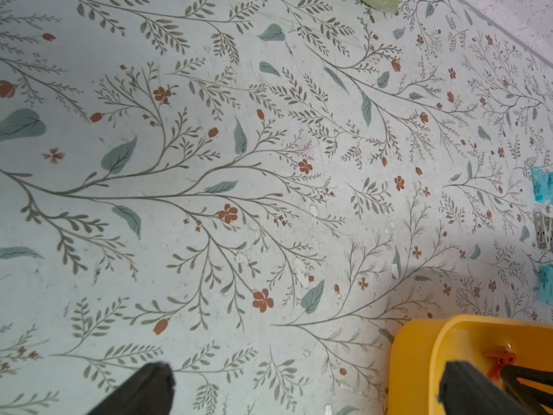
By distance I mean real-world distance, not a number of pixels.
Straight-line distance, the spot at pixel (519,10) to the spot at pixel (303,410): 73 cm.
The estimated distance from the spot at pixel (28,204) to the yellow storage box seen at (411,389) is 33 cm.
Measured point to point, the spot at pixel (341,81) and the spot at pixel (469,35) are 30 cm apart.
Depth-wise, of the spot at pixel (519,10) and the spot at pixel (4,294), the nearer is the spot at pixel (4,294).
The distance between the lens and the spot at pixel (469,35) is 46 cm.
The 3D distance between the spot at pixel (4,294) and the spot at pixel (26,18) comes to 18 cm.
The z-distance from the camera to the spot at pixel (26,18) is 24 cm.
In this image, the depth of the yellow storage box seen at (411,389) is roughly 26 cm.
